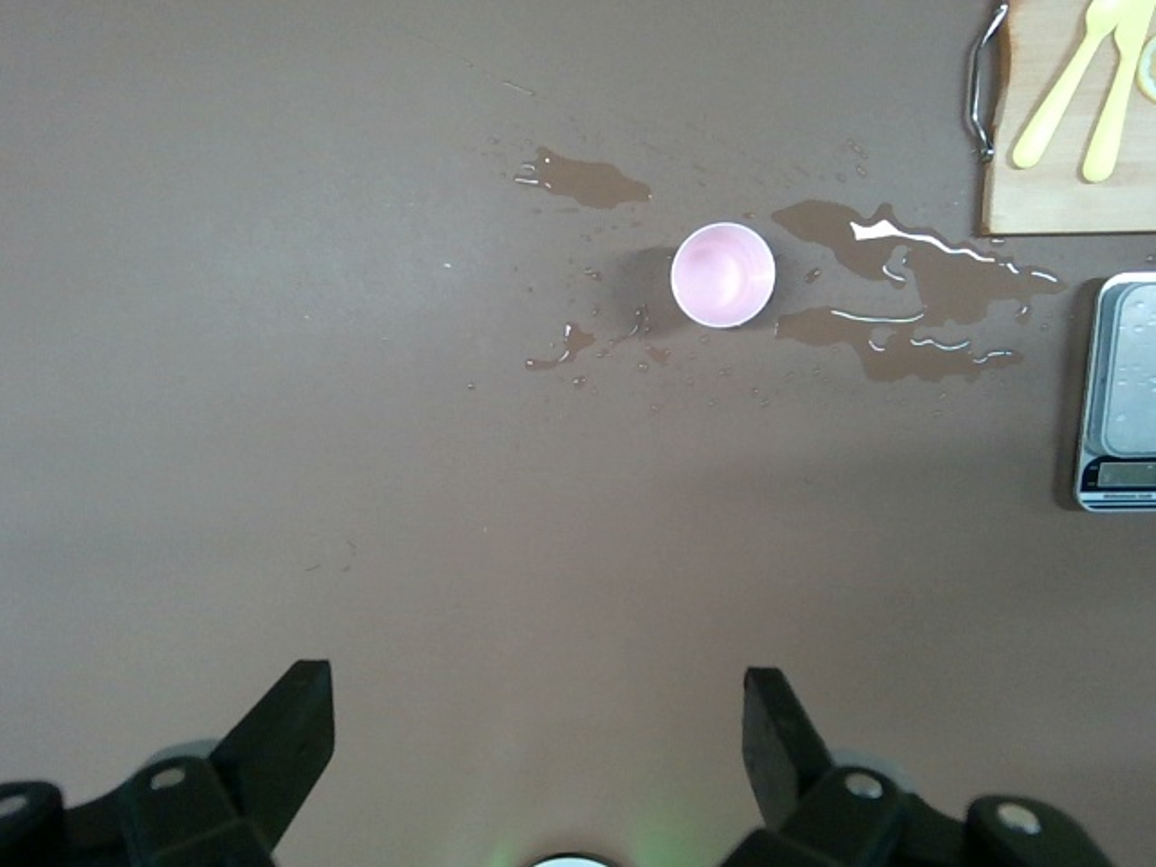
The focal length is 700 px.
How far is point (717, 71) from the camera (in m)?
0.569
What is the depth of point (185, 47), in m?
0.578
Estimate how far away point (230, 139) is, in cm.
59.1
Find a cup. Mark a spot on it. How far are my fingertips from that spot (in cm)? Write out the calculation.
Where the fingertips would meet: pixel (539, 706), depth ≈ 16.4 cm
Cup: pixel (725, 266), depth ≈ 57.1 cm
Forward = object depth - fingertip depth = 57.1 - 16.4 = 40.7 cm
Right of the fingertips ≈ 12.6 cm
Down from the fingertips ≈ -20.5 cm
Straight-line distance = √(forward² + right² + down²) = √(40.7² + 12.6² + (-20.5)²) = 47.3 cm
